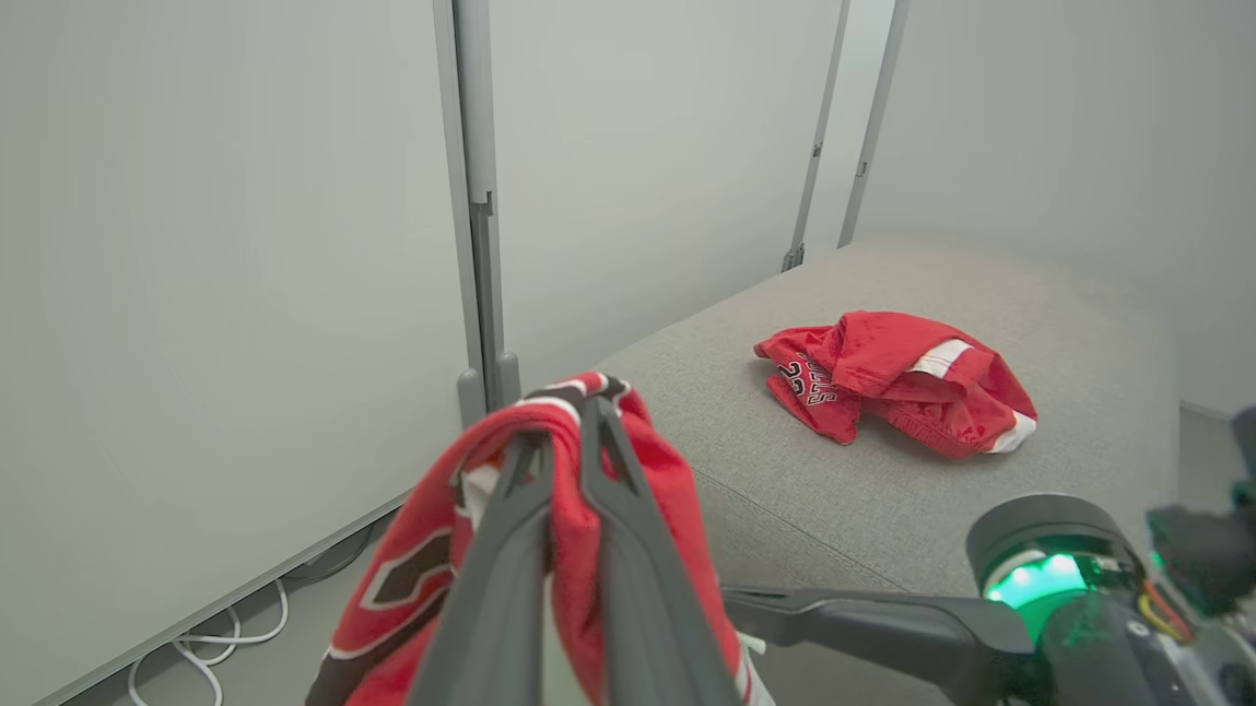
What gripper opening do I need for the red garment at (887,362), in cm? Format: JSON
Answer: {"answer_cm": 9.6}
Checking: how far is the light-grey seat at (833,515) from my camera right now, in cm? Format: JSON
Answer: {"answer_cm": 42.1}
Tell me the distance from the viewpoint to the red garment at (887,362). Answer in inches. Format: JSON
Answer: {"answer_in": 17.5}
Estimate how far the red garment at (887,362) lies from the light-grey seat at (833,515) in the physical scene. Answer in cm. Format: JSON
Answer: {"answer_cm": 13.6}
